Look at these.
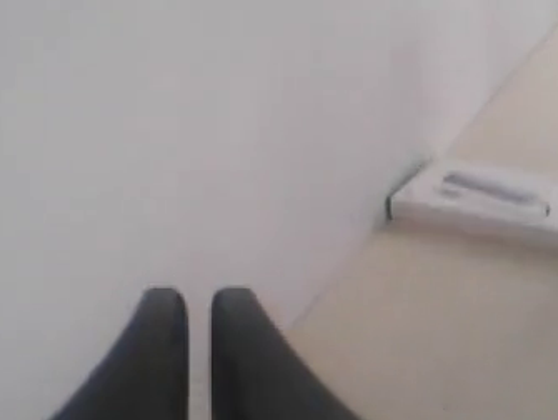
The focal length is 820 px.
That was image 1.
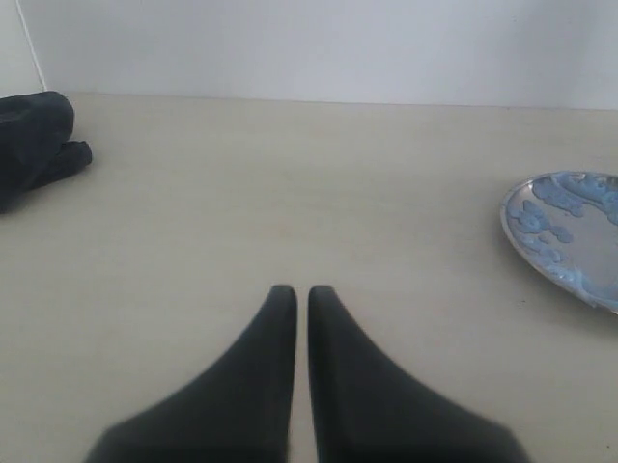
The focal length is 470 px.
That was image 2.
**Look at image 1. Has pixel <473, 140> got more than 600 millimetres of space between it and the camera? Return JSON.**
{"answer": true}

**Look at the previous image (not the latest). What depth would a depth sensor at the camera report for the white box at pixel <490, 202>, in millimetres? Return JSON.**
{"answer_mm": 783}

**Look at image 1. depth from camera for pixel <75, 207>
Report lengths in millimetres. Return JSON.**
{"answer_mm": 445}

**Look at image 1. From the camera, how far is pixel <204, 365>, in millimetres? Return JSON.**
{"answer_mm": 105}

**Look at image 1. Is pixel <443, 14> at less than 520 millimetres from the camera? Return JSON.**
{"answer": false}

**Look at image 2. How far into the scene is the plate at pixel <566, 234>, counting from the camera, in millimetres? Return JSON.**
{"answer_mm": 409}

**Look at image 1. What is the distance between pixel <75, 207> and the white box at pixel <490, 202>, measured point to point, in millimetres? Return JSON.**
{"answer_mm": 455}

